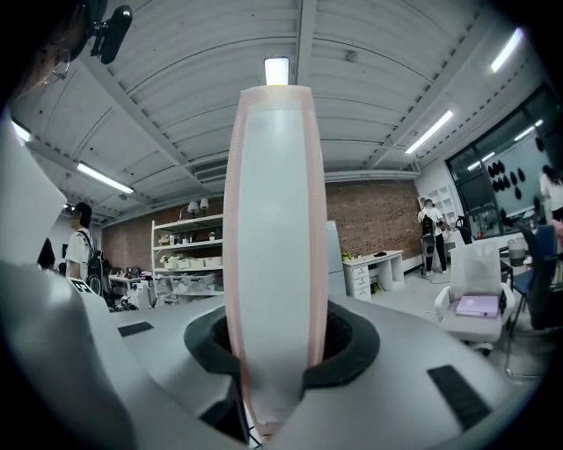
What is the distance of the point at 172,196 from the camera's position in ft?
9.48

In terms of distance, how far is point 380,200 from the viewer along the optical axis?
116.91 inches

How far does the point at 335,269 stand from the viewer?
208.0cm

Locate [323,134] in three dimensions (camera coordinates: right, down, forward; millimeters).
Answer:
(694, -1573, 2017)

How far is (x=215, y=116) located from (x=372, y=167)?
3399 mm

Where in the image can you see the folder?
[272, 228]

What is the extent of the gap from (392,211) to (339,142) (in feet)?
7.44

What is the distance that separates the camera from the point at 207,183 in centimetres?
243.5

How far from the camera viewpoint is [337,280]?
2.05 m

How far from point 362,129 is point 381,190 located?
1.84 meters

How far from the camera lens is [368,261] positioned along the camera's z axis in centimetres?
213.6

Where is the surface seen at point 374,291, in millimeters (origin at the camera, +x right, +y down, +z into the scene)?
(1890, 1390, 2288)

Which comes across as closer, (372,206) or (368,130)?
(368,130)

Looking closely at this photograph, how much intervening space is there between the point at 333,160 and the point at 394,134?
54.99 inches

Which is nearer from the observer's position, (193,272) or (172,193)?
(193,272)

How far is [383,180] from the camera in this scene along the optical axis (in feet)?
10.13

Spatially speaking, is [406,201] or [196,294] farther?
[406,201]

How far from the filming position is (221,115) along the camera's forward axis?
1.39 metres
